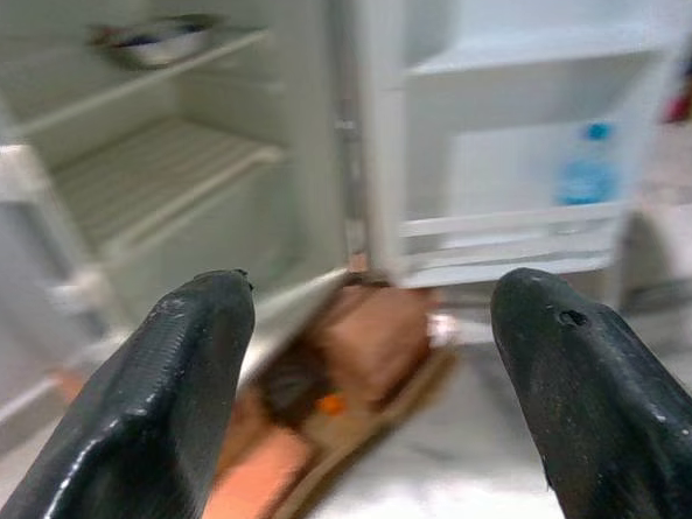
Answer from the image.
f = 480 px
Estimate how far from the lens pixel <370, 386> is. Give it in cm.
Approximately 86.4 centimeters.

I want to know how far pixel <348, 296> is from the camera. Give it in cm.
Approximately 91.6 centimeters.

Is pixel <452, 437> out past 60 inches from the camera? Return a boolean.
False

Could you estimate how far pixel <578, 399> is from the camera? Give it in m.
Approximately 0.069 meters.

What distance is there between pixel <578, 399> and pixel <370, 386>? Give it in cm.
Approximately 82.3 centimeters.

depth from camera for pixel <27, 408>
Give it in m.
Approximately 0.898 meters.

